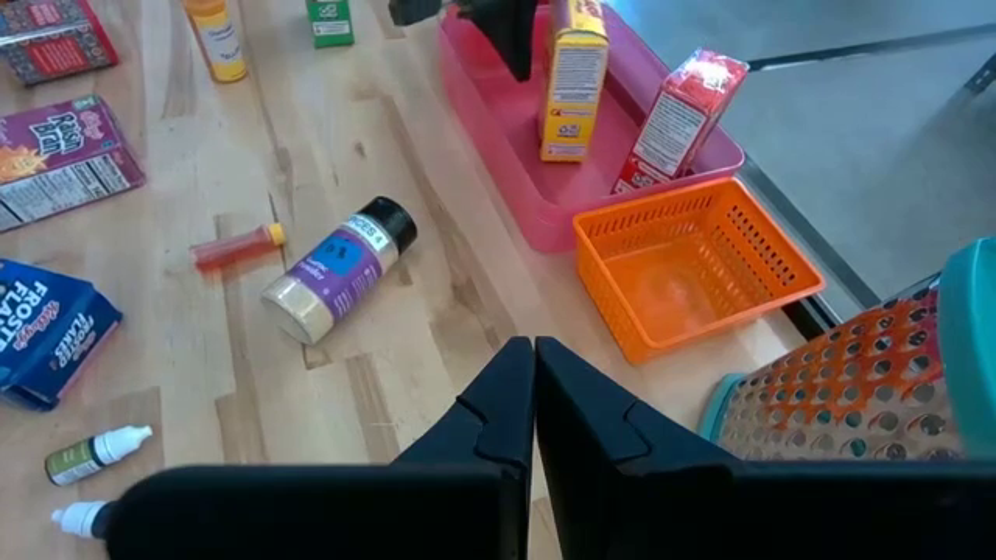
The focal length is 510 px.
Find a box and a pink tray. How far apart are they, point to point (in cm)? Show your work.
Box: pixel (67, 161), depth ≈ 36.4 cm
Pink tray: pixel (579, 189), depth ≈ 45.8 cm
Gap across the image ≈ 38.9 cm
Depth gap = 45.8 − 36.4 = 9.4 cm
Distance = √(gap across the image² + depth gap²) = √(38.9² + 9.4²) = 40.0 cm
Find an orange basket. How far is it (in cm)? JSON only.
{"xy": [690, 262], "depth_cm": 42.4}
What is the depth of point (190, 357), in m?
0.33
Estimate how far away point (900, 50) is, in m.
2.48
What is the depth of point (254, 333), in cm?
34.7
